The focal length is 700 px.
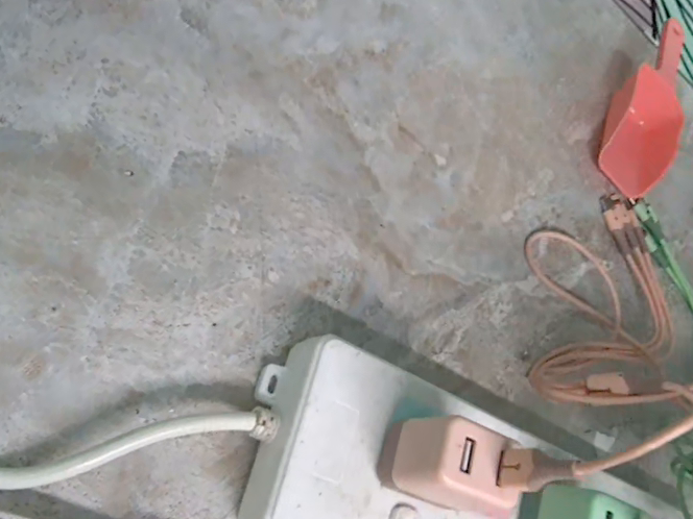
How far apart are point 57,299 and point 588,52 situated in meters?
0.376

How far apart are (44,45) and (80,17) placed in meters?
0.019

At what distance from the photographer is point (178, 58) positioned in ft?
1.052

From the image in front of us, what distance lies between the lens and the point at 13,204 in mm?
275

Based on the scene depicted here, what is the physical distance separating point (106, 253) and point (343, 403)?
106mm

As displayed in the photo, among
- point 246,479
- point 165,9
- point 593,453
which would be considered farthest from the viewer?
point 593,453

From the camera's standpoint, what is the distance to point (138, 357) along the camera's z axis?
284 millimetres

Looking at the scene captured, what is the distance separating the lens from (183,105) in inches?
12.49

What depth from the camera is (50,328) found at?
0.891 feet

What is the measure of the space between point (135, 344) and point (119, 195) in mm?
55

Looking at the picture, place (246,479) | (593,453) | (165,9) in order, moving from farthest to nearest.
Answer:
(593,453)
(165,9)
(246,479)

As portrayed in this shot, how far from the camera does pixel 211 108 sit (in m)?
0.323

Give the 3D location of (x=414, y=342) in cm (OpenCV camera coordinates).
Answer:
(3.7, 4.0, 35.2)

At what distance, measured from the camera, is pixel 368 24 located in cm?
38.2

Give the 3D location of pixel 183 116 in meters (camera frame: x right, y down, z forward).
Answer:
(-0.066, -0.056, 0.316)

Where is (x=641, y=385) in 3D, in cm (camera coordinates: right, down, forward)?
(19.7, 7.9, 43.8)

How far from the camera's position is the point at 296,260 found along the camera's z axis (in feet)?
1.078

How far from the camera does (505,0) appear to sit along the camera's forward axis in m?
0.445

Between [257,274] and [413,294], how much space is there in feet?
0.277

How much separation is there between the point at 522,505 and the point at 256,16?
0.252 metres

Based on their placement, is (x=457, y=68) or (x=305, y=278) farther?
(x=457, y=68)
